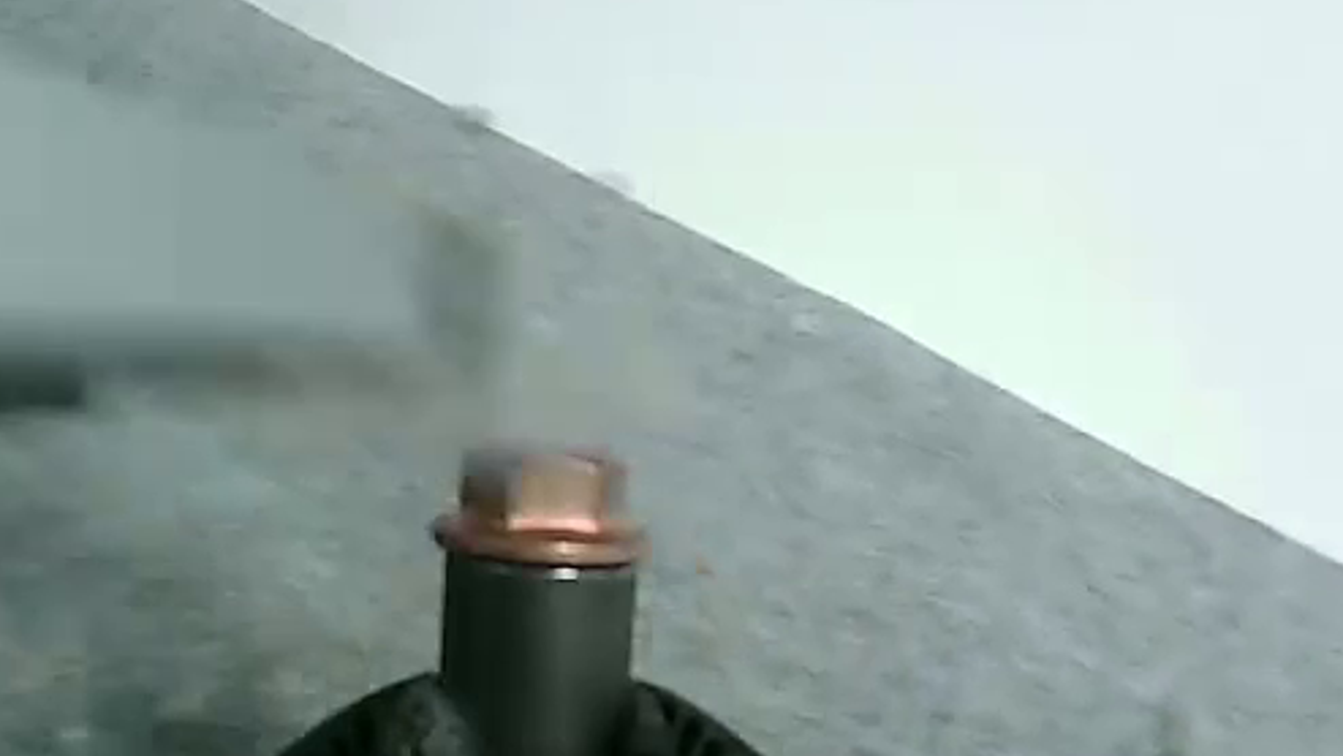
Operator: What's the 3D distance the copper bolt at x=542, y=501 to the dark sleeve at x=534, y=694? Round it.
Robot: Approximately 2 centimeters.
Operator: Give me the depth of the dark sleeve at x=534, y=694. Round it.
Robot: I'd say 11 centimeters.
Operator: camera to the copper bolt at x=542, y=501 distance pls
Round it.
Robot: Estimated at 12 centimeters.
